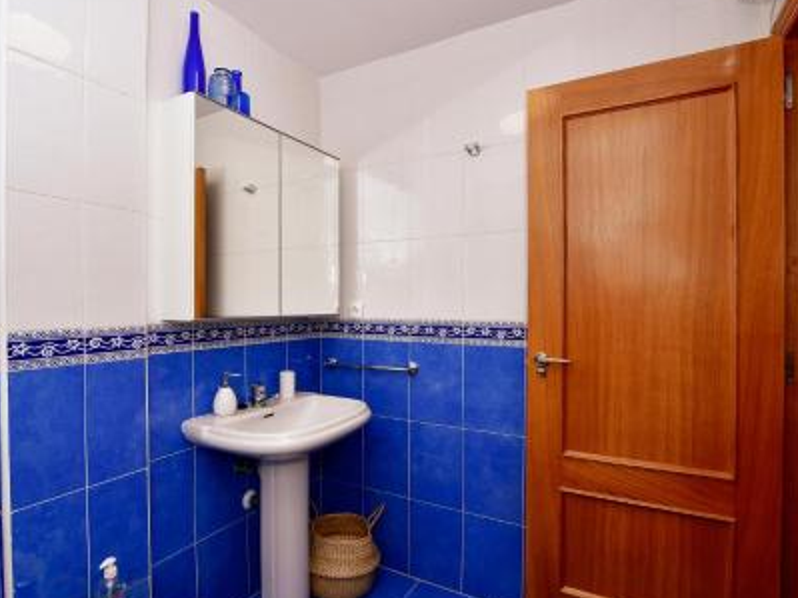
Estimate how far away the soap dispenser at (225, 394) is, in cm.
161.7
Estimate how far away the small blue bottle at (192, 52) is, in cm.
152.8
